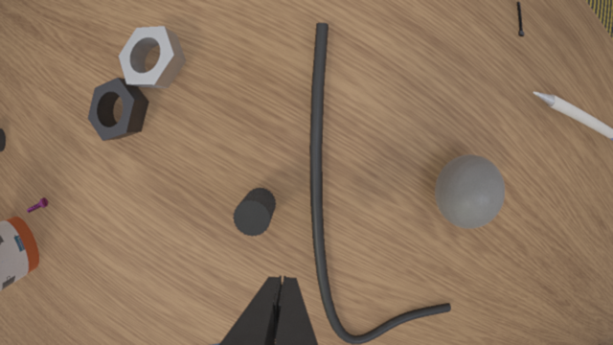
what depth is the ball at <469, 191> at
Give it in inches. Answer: 4.7 inches
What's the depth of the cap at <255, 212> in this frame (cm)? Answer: 12.8 centimeters
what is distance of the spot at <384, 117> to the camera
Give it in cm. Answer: 14.9 centimeters
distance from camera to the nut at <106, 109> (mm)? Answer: 139 millimeters
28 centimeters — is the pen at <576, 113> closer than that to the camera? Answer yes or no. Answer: Yes
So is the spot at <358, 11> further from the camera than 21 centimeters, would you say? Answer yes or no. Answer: No
